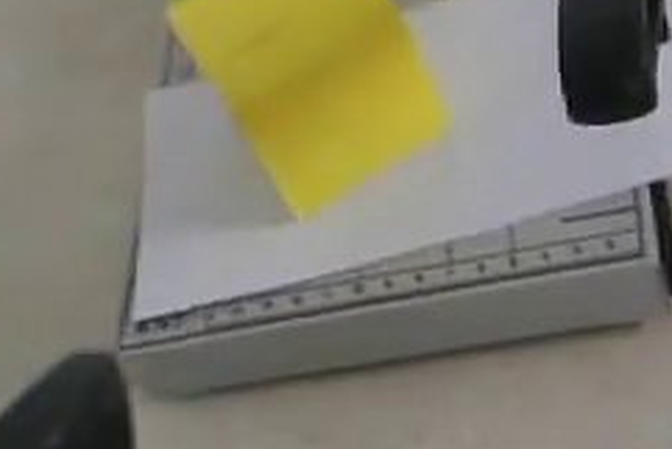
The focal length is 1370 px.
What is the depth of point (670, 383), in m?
0.420
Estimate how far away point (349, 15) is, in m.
0.422
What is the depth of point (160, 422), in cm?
46.5
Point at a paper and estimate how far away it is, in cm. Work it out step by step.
Location: (296, 34)
Edges: (233, 117), (397, 10)
Span in the image = sqrt((397 - 233)^2 + (117 - 10)^2) = 196 px
Real span: about 5.9 cm
Distance = focal length * real span / span in the image = 1370 * 5.9 / 196 = 41.2 cm
